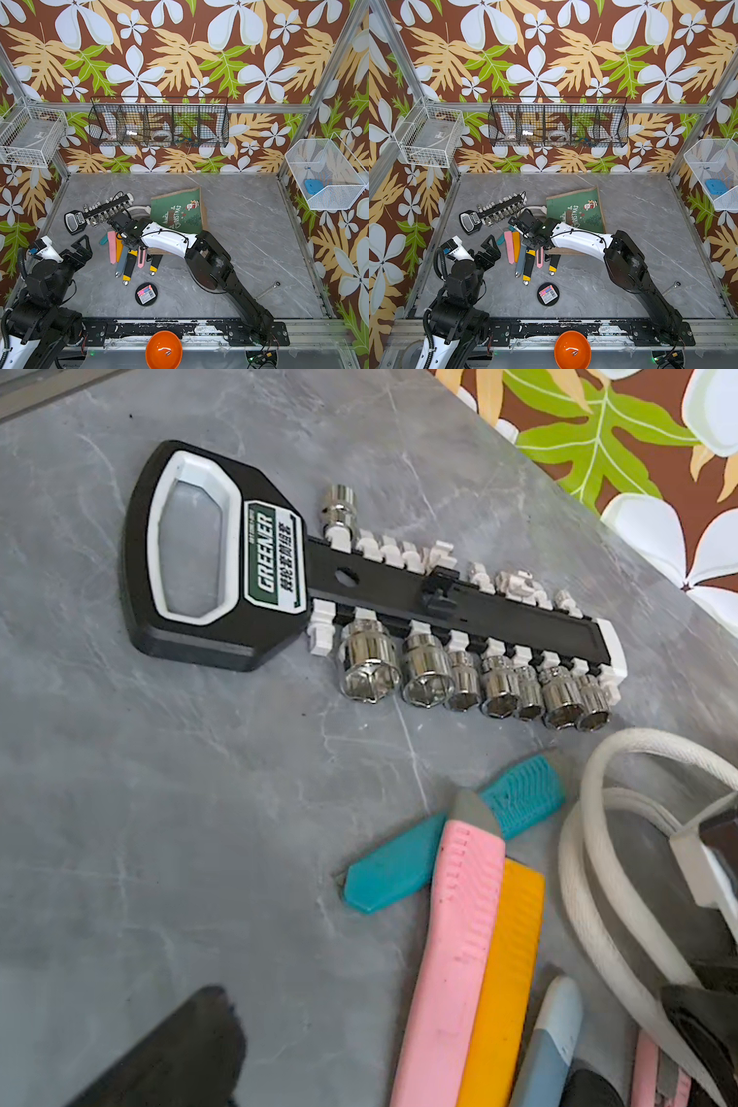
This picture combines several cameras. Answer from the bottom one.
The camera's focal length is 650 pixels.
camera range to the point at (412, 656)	37.0 centimeters.
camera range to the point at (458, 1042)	29.0 centimeters.
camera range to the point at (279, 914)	30.6 centimeters.
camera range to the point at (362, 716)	36.5 centimeters.
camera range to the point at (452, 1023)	29.1 centimeters.
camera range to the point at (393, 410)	50.7 centimeters.
